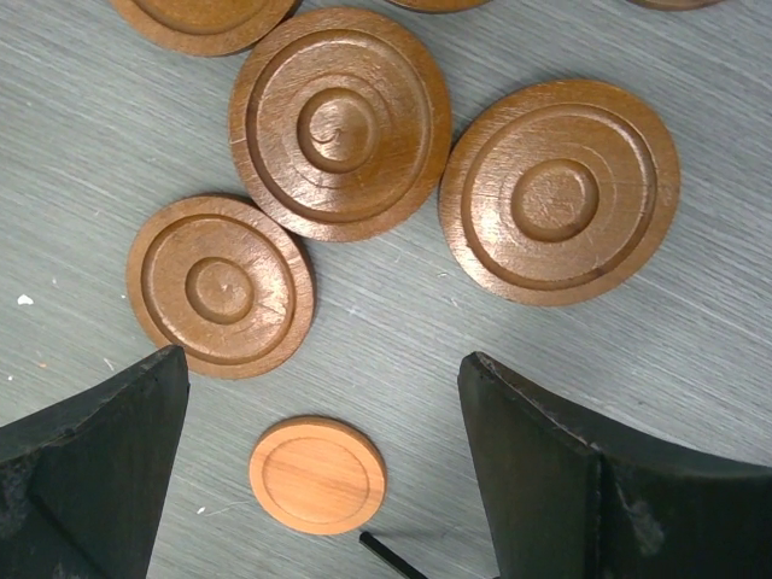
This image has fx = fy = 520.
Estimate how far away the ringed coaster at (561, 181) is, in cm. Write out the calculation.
True size ≈ 10.8 cm
Opposite edges: (511, 94), (608, 289)
Size in the image = √((608 − 511)² + (289 − 94)²) = 218 px
Distance from the camera = focal length × true size / size in the image = 520 × 10.8 / 218 = 25.8 cm
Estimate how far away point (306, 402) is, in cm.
32.4
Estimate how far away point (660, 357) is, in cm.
28.1
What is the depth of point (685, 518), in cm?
5.4
